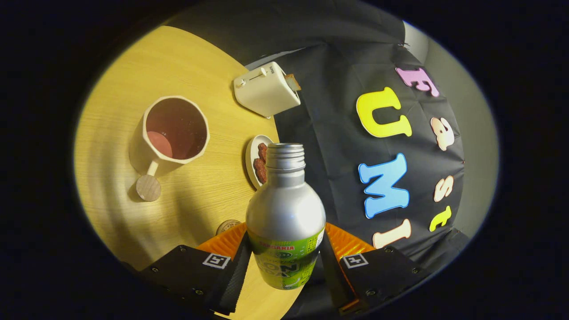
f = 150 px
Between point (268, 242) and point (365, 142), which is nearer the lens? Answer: The closer one is point (268, 242).
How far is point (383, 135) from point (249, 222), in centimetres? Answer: Roughly 74.9 centimetres in a straight line.
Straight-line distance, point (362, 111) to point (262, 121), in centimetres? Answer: Roughly 49.5 centimetres.
